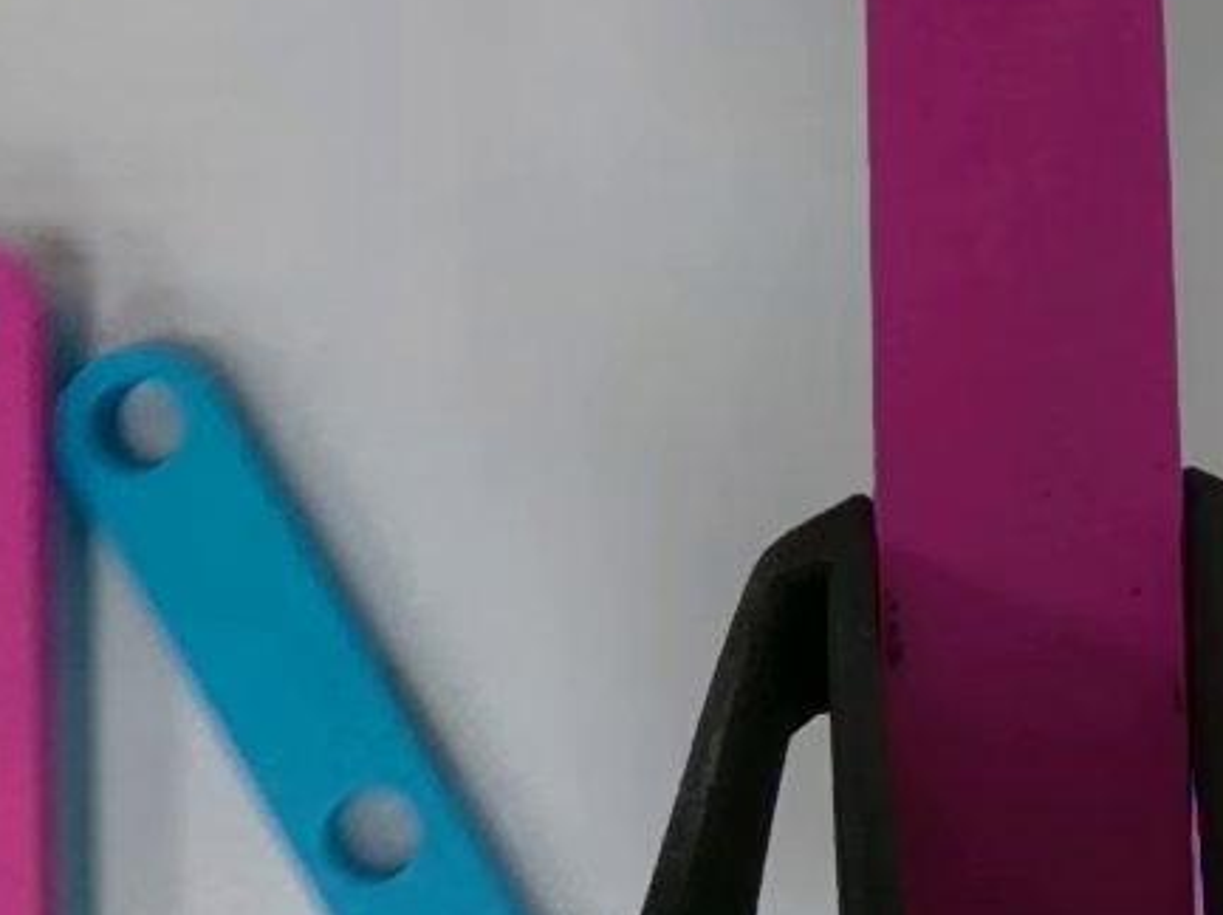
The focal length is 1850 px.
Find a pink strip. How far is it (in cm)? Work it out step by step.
Location: (1026, 379)
Edge pixels: (884, 583), (1180, 573)
Apparent size = √((1180 - 884)² + (583 - 573)²) = 296 px
True size ≈ 2.0 cm
Depth = focal length · true size / apparent size = 1850 · 2.0 / 296 = 12.5 cm
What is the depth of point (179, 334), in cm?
20.4
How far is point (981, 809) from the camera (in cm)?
12.3
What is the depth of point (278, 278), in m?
0.204
